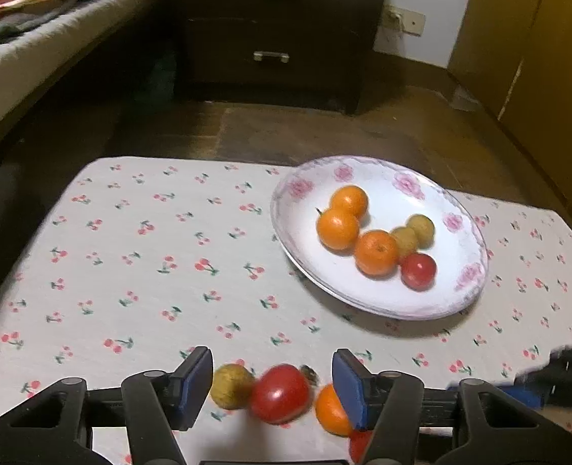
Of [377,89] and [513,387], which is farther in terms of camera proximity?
[377,89]

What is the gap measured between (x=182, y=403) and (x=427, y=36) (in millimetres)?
1552

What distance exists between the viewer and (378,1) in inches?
33.33

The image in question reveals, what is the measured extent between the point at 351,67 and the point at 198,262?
2.946 ft

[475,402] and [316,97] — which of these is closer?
[475,402]

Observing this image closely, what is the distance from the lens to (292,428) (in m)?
0.201

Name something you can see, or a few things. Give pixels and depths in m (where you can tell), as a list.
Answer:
- dark drawer chest (276,20): 0.883 m
- flowered plate (463,278): 0.282 m
- red tomato (280,393): 0.193 m
- yellowish fruit (232,385): 0.196 m
- bench (125,253): 0.278 m
- orange (332,410)

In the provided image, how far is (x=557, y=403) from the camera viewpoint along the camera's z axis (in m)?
0.139

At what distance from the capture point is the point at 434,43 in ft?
4.222

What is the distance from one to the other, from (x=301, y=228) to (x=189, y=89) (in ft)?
2.840

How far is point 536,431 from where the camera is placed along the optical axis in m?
0.058

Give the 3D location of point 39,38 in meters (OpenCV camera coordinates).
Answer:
(-0.252, -0.213, 0.293)

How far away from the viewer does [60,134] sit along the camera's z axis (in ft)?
1.245

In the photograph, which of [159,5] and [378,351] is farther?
[159,5]

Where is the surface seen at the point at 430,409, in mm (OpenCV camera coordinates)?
(41, 48, 91)

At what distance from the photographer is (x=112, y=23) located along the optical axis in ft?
1.606

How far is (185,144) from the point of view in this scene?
0.867 meters

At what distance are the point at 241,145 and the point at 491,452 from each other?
1.367 ft
